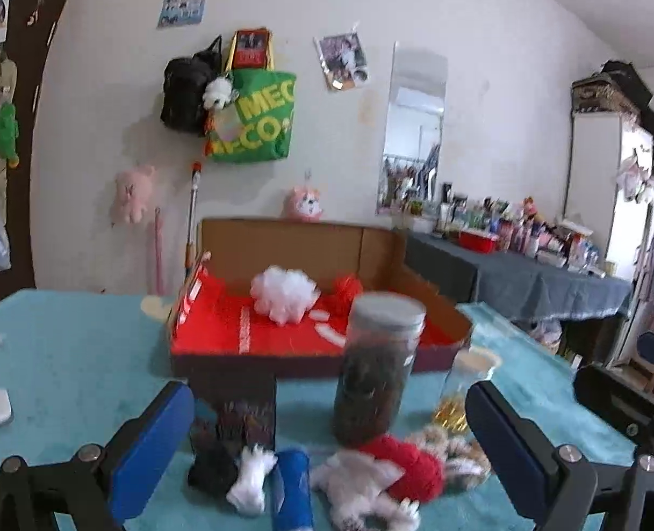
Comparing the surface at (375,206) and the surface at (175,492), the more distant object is the surface at (375,206).
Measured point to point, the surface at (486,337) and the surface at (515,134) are 1.59 metres apart.
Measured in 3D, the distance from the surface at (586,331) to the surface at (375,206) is 1.33 metres.
